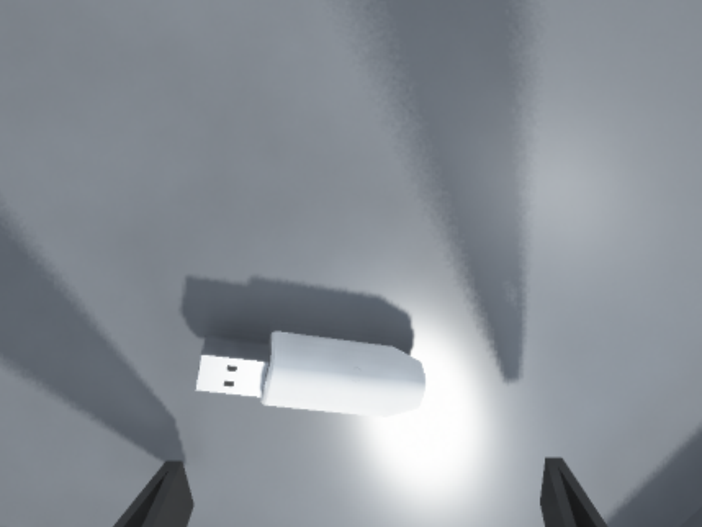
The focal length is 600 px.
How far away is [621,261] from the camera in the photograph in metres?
0.118

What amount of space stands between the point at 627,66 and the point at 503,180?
2.8 centimetres

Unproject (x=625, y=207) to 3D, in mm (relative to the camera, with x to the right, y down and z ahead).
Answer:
(53, -11, 112)

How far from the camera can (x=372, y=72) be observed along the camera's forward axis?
0.313 ft

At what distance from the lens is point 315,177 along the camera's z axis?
104mm

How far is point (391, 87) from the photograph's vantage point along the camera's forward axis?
9.7cm

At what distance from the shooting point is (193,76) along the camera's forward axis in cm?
9.4

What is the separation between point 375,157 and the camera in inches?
4.05

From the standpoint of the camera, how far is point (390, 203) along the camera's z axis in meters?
0.108

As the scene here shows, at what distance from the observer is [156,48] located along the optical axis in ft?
0.300

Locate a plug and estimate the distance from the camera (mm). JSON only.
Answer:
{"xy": [313, 373], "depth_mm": 110}

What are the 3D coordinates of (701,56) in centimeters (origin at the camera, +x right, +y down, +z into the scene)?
(6.1, -3.6, 9.8)

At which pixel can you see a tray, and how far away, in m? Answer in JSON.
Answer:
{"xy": [413, 146], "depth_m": 0.102}
